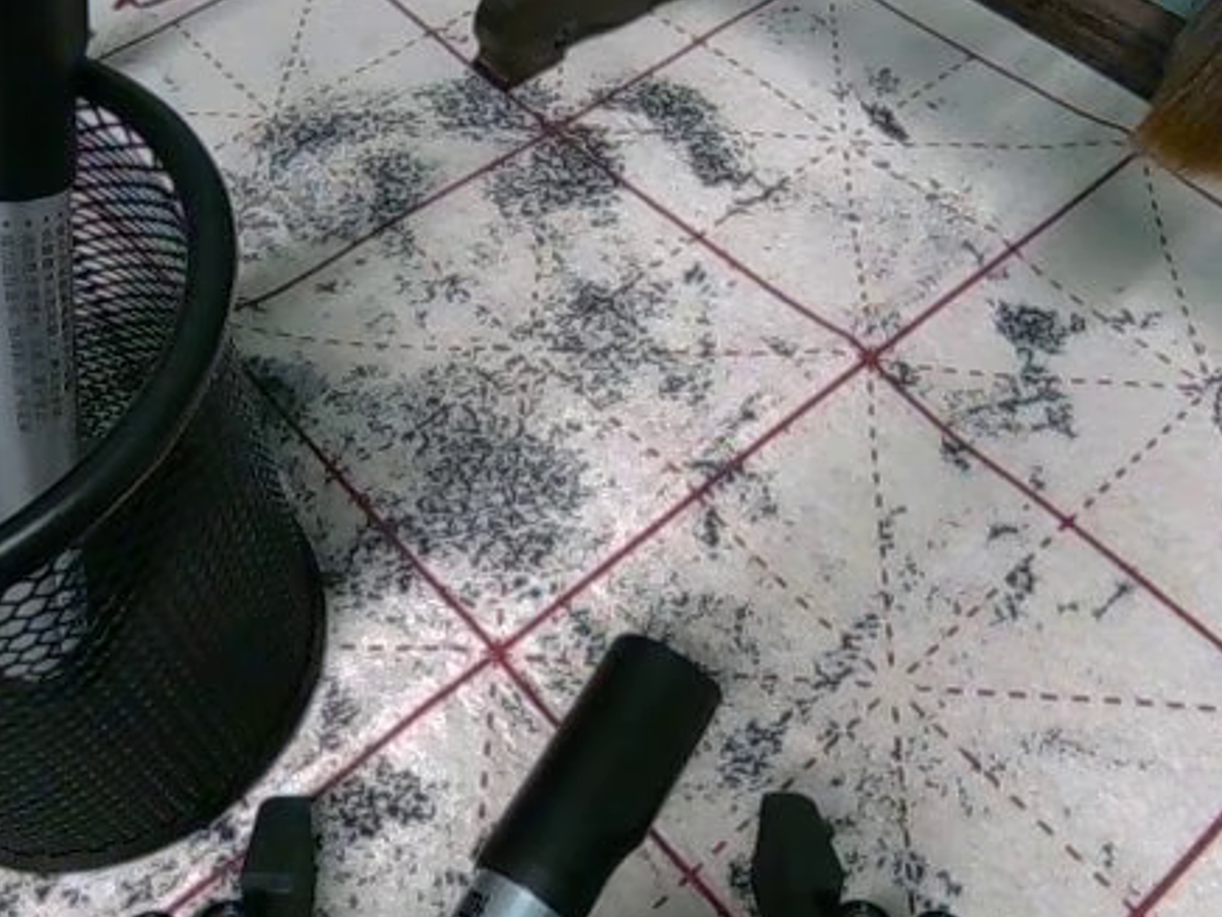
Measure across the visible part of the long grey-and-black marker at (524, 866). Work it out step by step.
Physical size ≈ 1.8 cm
Opposite edges: (486, 842), (590, 908)
Size in the image = √((590 − 486)² + (908 − 842)²) = 123 px
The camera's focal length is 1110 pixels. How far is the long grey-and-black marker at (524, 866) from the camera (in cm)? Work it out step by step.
Depth = focal length × physical size ÷ size in the image = 1110 × 1.8 ÷ 123 = 16.2 cm
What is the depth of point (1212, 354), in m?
0.23
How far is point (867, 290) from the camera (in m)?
0.24
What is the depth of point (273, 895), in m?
0.14
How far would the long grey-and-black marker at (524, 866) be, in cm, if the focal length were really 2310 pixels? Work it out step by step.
Depth = focal length × physical size ÷ size in the image = 2310 × 1.8 ÷ 123 = 33.8 cm
